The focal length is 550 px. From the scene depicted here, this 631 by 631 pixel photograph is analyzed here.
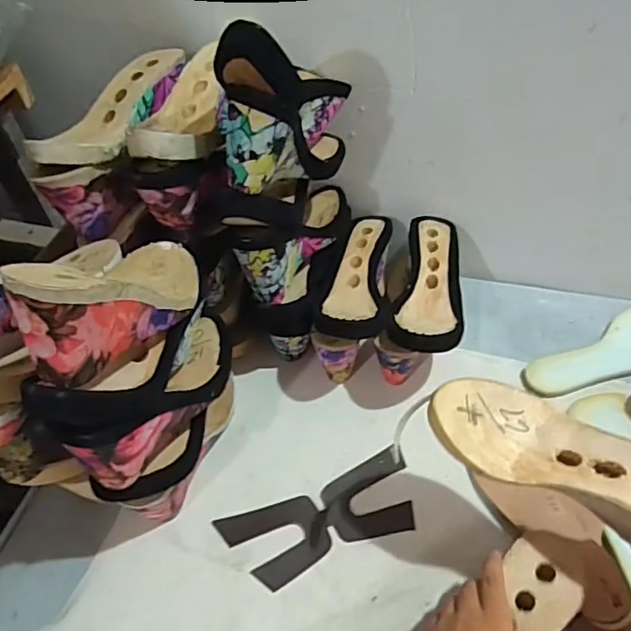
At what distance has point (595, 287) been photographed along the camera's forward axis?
2.408 feet

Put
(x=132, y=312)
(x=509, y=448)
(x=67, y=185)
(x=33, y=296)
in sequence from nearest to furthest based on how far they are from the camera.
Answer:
(x=33, y=296) < (x=132, y=312) < (x=509, y=448) < (x=67, y=185)

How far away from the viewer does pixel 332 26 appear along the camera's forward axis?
0.60 metres

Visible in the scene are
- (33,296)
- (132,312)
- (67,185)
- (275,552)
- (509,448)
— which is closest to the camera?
(33,296)

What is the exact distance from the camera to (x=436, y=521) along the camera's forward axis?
1.906 feet

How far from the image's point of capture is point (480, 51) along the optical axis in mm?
568

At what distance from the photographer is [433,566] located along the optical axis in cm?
55.0

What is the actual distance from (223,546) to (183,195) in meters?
0.36

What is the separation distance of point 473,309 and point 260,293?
12.55 inches

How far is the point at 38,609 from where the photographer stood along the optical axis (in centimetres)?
55.1

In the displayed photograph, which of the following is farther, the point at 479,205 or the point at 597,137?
the point at 479,205

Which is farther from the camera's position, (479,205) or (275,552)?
(479,205)

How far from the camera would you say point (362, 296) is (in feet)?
2.19

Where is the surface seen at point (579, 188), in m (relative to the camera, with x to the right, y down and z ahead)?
(0.300, -0.144, 0.630)

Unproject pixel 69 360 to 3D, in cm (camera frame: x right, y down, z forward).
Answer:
(-16.2, 3.0, 36.6)

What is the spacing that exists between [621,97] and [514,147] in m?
0.11

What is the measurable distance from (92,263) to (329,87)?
0.30 metres

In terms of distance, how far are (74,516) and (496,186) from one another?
60.8 centimetres

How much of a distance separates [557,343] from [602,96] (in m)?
0.31

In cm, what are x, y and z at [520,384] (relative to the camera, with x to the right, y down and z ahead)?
(24.8, 8.3, 66.9)

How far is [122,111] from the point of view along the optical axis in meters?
0.59

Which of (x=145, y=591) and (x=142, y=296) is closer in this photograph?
(x=142, y=296)

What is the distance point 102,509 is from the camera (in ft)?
2.00
